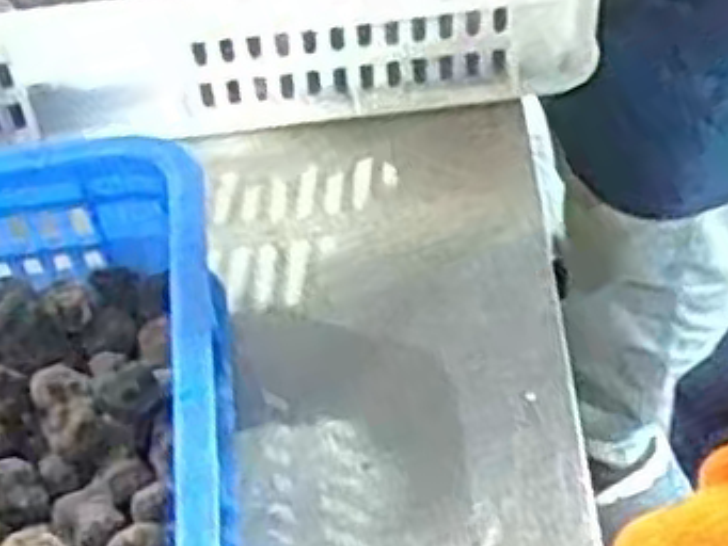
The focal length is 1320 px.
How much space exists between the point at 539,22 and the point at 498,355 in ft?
0.65

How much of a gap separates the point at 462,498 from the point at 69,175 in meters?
0.24

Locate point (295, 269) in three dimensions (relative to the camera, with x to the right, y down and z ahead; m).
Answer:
(-0.037, -0.002, 0.715)

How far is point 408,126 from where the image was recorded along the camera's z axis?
0.78 metres

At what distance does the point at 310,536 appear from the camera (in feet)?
2.00

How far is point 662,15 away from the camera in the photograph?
0.86 m

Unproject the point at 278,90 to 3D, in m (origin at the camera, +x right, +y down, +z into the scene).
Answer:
(-0.050, -0.106, 0.765)

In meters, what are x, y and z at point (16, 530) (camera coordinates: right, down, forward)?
(-0.152, 0.112, 0.580)

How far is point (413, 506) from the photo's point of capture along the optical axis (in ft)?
2.03

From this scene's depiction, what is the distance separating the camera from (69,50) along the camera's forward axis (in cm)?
72.1

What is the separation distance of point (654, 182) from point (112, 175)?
0.49 meters

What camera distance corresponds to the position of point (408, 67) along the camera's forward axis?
76.4 cm

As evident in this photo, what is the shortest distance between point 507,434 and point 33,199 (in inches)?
10.08

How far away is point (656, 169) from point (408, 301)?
1.130 feet

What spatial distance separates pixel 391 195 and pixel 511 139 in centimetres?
7.9

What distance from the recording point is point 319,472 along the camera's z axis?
0.63 m

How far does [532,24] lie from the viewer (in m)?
0.74

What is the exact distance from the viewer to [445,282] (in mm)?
711
